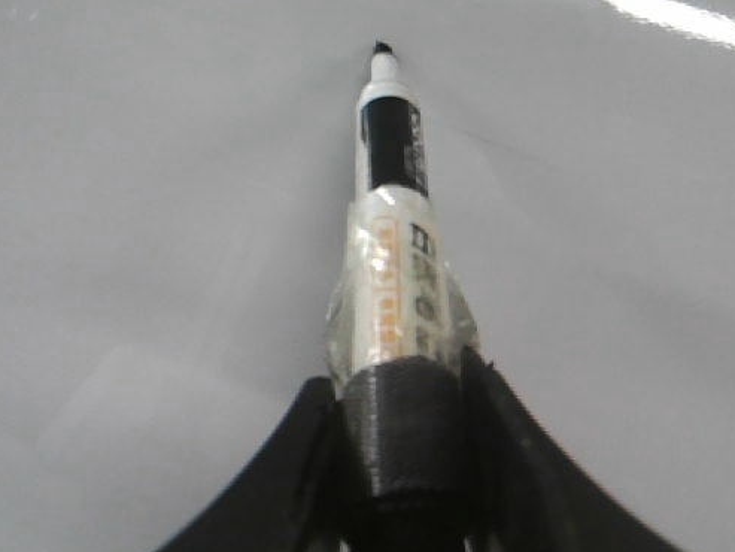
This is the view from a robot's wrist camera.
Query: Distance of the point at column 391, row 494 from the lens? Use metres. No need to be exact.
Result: 0.10
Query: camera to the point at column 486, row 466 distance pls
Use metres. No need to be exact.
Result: 0.09
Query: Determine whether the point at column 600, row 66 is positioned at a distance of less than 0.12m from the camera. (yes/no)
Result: No
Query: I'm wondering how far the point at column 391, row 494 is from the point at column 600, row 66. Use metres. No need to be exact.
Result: 0.13
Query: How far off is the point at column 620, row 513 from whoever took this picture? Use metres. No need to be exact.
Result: 0.08
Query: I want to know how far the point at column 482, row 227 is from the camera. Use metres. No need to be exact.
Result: 0.19
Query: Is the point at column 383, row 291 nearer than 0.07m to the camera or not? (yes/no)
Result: No
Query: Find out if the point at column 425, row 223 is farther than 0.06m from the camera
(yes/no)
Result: Yes
